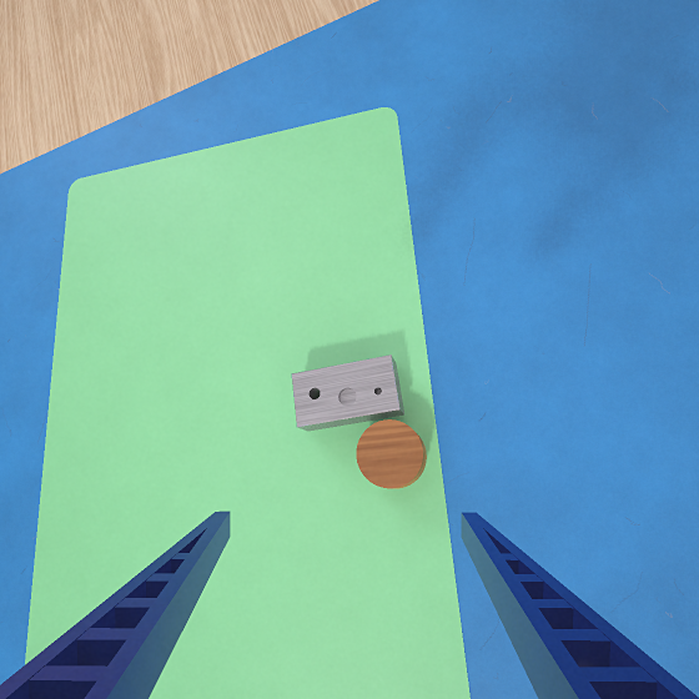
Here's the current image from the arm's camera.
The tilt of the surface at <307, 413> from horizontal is 0°.
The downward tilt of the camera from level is 70°.
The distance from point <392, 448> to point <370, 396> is 3.3 cm.
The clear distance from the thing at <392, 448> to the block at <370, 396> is 0.4 cm.
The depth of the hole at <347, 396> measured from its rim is 0.3 cm.
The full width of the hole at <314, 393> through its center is 0.7 cm.
